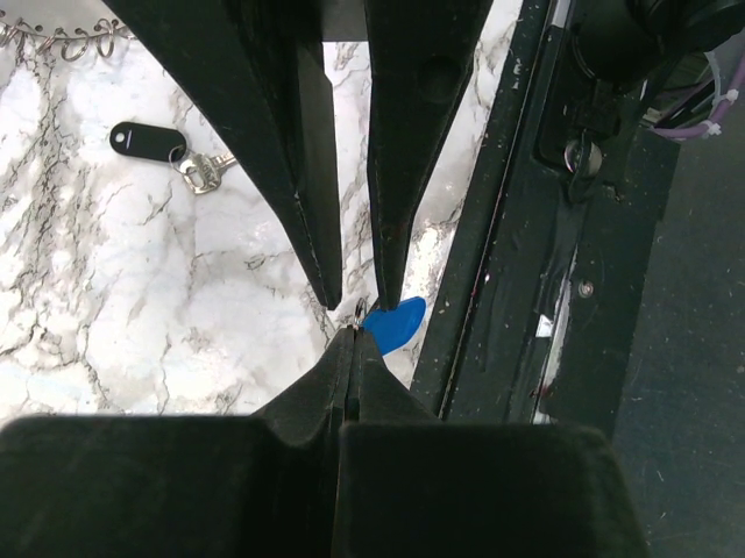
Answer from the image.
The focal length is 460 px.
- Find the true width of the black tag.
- 0.9 in
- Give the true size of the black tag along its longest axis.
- 2.0 in
